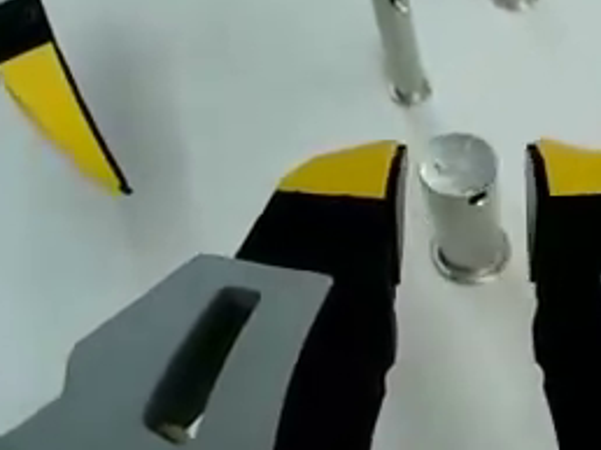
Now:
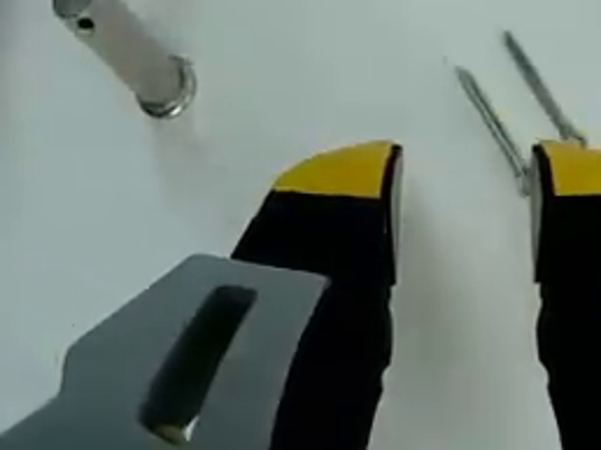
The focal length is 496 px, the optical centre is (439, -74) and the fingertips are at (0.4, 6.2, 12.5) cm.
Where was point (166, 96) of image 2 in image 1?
[482, 264]
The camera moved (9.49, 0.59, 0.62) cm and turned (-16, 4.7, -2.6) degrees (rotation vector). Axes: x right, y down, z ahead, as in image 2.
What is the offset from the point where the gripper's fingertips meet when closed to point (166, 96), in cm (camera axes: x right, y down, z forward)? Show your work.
In image 1: (482, 264)
Lens distortion: too large to triangulate
Estimated depth ≈ 14.9 cm
Right of the camera ≈ -9.7 cm
Down from the camera ≈ 6.0 cm
From the fingertips = (right, down, depth) - fingertips = (-9.7, 6.0, 14.9) - (0.4, 6.2, 12.5) = (-10.1, -0.2, 2.4) cm
Between the fingers? no
